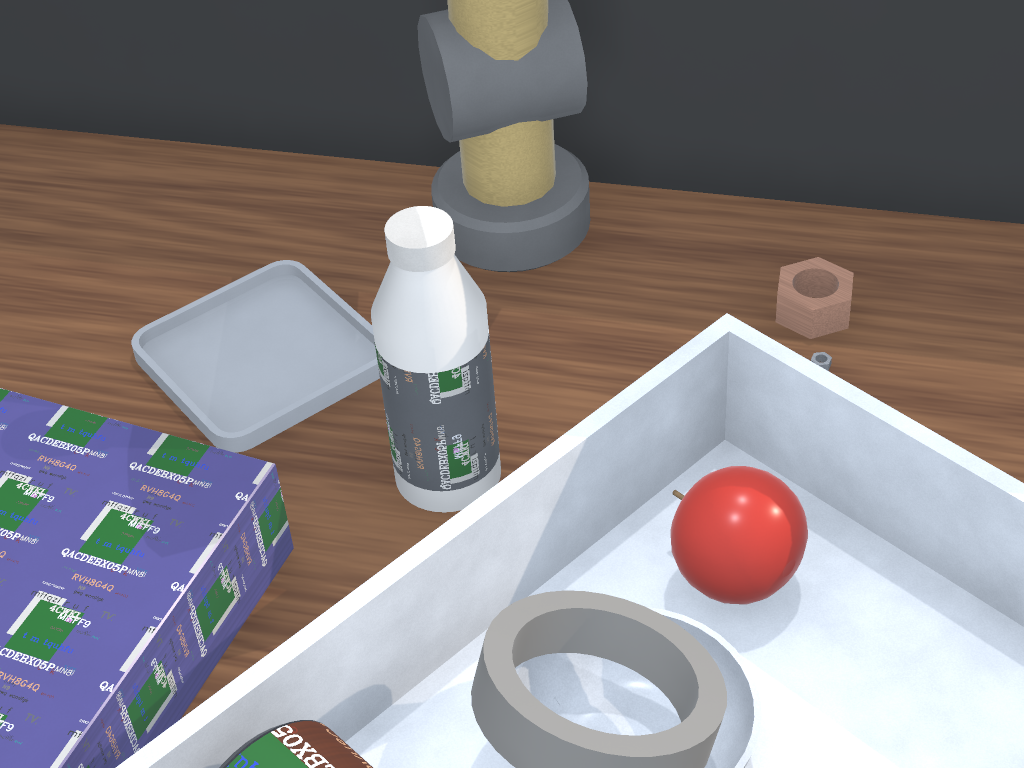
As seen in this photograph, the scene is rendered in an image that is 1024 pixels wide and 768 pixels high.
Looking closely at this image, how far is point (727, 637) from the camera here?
76.6cm

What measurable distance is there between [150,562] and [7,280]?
0.309 meters

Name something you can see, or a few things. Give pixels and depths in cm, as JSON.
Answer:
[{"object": "nut", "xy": [814, 297], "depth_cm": 93.5}]

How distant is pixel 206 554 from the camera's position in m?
0.744

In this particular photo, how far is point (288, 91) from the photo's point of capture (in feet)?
3.381

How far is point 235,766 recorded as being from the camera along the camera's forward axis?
0.644 meters

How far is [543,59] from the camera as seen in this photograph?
0.891m

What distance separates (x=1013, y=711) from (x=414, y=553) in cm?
26.2

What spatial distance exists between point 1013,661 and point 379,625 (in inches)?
10.85

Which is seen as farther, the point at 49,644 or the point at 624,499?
the point at 624,499

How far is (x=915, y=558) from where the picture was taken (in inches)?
31.21

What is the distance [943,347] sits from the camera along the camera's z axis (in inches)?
35.44

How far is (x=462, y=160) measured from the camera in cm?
95.6

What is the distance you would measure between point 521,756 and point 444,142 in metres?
0.474

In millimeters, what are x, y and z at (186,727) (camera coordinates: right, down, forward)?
(-125, 132, 659)

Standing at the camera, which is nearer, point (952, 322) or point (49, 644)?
point (49, 644)

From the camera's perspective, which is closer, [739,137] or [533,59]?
[533,59]

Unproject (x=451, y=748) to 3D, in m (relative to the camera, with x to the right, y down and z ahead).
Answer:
(-0.026, 0.155, 0.732)
